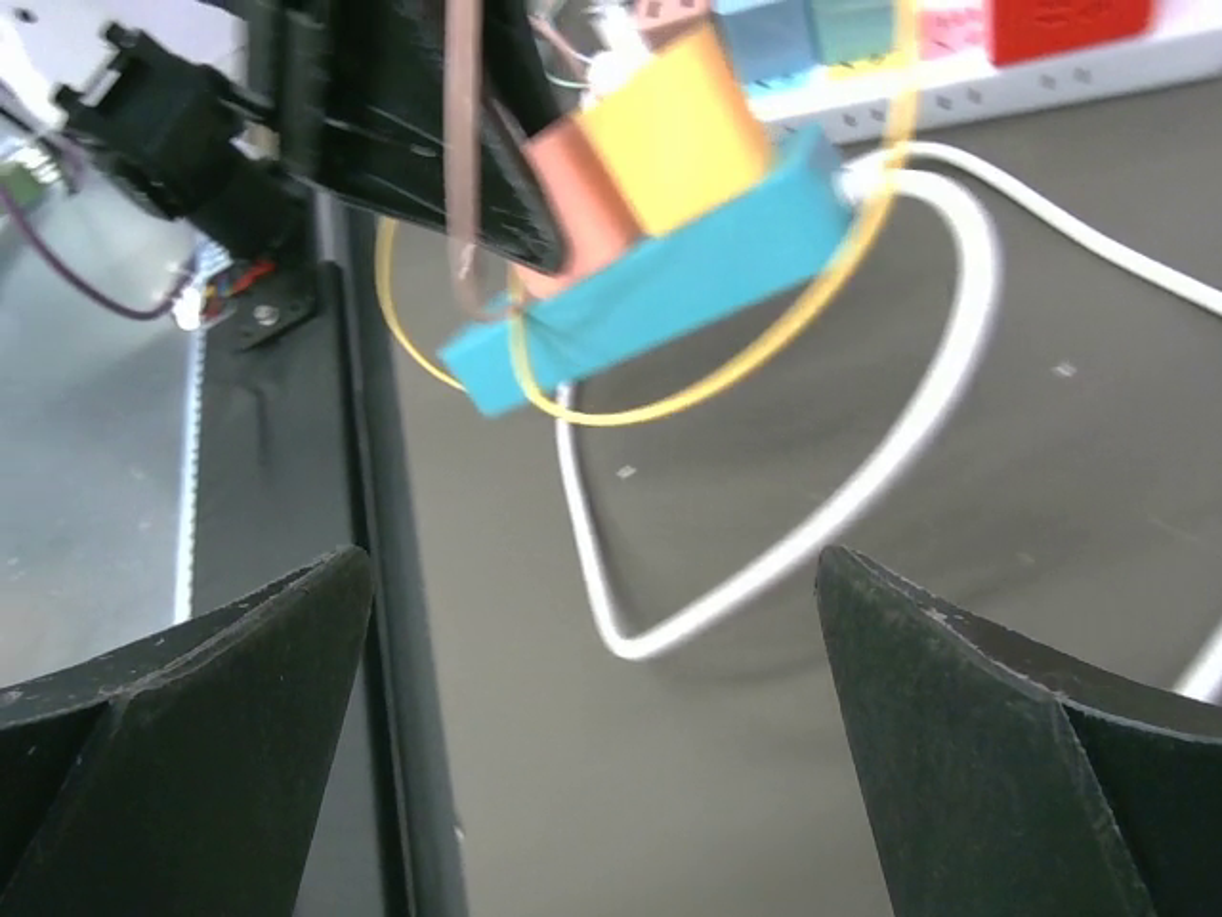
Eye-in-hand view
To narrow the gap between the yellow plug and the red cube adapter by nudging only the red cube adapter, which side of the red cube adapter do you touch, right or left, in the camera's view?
right
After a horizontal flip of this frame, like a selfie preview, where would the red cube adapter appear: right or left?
left
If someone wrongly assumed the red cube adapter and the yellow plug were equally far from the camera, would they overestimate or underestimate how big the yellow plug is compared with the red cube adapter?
overestimate
